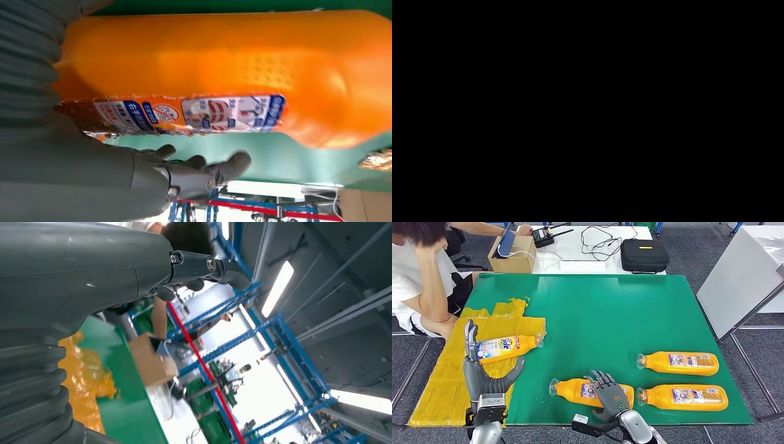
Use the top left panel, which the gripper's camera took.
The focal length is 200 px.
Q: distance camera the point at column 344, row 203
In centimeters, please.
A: 68.9 centimetres
